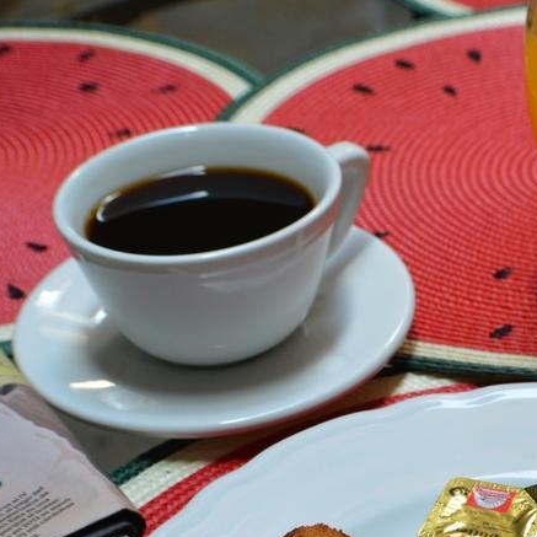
Query: From the camera, how far is point (123, 279)? Answer in m. Digits only.
Result: 0.541
Query: What distance separates the white coffee cup at pixel (225, 277) from the white saucer at pixel (214, 392)? Answer in m. Digits only.
Result: 0.048
Query: What is the true 3D distance from point (70, 355) to point (372, 430)? Answer in m. Digits only.
Result: 0.126
Query: For this image, determine the depth of the white saucer. Answer in m. Digits only.
Result: 0.571
Query: Any idea how far point (123, 279) is from point (327, 327)? Answer in m. Digits only.
Result: 0.086
